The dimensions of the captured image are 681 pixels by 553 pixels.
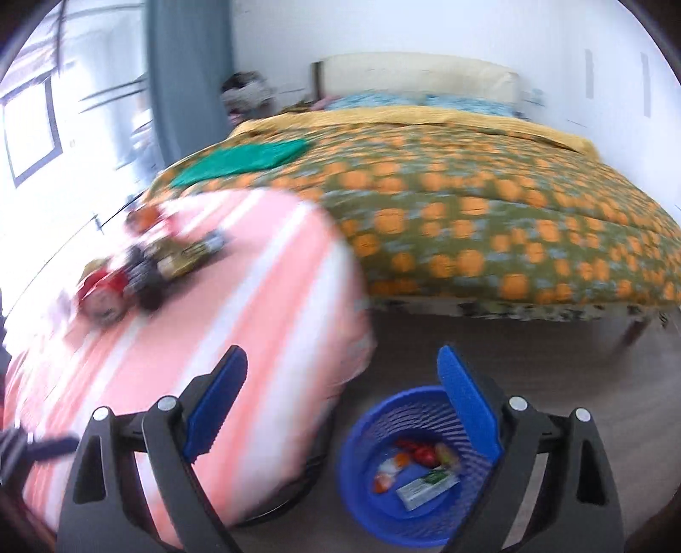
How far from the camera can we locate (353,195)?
433 millimetres

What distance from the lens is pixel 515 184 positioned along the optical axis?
0.388 m

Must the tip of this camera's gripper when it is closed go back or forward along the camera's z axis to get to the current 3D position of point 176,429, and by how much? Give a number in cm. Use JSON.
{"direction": "back", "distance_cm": 7.0}

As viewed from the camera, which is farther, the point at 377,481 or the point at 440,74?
the point at 440,74

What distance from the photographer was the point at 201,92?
1345 mm

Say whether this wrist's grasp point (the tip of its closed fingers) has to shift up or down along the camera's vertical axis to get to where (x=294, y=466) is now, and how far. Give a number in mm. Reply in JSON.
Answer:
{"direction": "down", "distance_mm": 81}

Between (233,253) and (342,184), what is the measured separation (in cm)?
24.3

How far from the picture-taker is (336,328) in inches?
8.19

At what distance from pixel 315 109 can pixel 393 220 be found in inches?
74.58

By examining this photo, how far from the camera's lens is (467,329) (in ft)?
2.350

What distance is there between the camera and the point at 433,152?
1.729 feet

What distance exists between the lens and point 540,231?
0.350m

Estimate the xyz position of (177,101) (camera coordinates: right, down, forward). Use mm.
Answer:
(-1123, -1239, 1216)

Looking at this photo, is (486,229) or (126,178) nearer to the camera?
(486,229)

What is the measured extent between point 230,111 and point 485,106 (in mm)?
2051

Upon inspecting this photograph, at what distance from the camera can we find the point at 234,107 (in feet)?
5.693

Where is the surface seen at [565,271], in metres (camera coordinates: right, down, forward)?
(0.387, -0.017, 0.325)

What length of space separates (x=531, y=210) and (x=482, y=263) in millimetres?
154

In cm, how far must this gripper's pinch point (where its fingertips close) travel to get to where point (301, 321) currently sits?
8.7

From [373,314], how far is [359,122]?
739 mm

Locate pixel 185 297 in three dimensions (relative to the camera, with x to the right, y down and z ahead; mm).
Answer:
(-166, 17, 245)

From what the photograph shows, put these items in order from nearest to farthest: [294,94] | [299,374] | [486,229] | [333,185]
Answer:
[299,374]
[486,229]
[333,185]
[294,94]

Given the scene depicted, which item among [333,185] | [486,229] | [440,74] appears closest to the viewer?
[486,229]

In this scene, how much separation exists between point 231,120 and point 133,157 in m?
1.322

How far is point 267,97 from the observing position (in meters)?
1.894

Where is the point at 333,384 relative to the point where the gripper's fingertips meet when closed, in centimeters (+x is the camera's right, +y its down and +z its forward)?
(-0.6, 4.1, 5.8)
